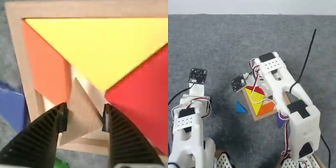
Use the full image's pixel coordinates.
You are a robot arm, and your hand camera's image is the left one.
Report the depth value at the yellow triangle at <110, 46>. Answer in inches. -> 4.7
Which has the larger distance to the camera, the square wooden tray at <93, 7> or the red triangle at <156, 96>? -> red triangle
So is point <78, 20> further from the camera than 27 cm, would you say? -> no
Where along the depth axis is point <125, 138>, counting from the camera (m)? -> 0.095
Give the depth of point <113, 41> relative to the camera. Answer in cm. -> 11.6
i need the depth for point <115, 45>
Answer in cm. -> 11.7
